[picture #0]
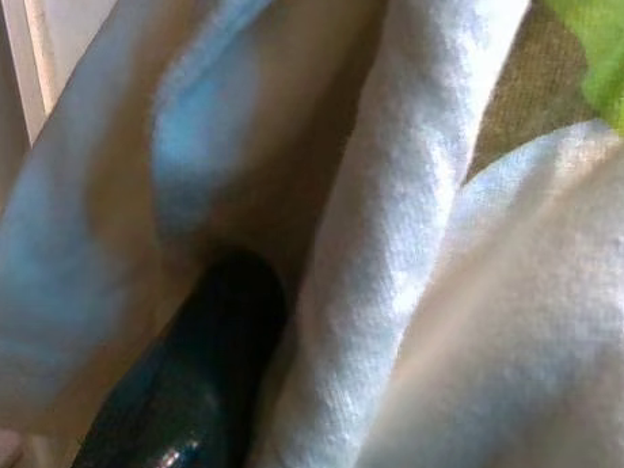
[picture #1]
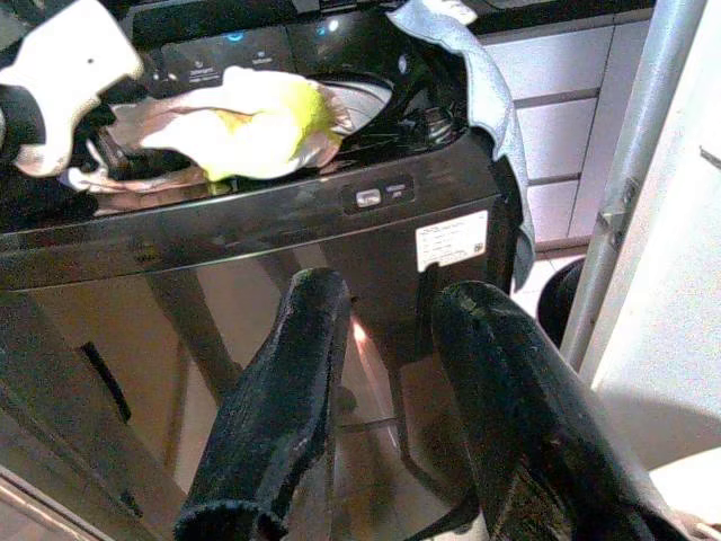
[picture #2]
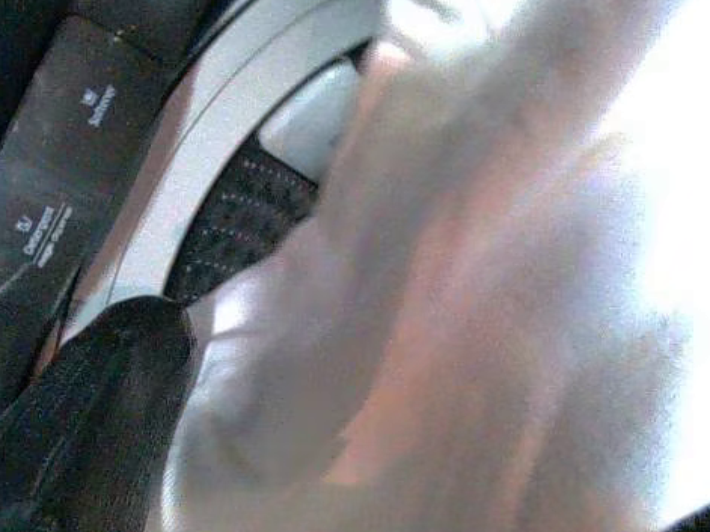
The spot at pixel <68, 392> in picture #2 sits 6.8 centimeters from the camera.
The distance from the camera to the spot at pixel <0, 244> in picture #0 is 10.2 centimeters.
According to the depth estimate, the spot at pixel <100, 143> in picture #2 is 33.2 centimeters from the camera.
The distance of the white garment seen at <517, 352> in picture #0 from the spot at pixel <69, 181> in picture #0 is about 8.0 centimeters.
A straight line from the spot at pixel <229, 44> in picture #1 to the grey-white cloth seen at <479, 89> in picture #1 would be 41.4 centimeters long.
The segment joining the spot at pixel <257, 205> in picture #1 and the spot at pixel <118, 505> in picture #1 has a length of 53.3 centimeters.
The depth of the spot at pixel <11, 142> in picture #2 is 29.3 centimeters.
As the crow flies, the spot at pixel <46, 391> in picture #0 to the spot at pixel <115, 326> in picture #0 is 2.3 centimeters.
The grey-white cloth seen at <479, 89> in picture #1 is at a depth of 33.2 centimeters.
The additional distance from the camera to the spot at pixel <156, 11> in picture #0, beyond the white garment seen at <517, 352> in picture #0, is 3.1 centimeters.
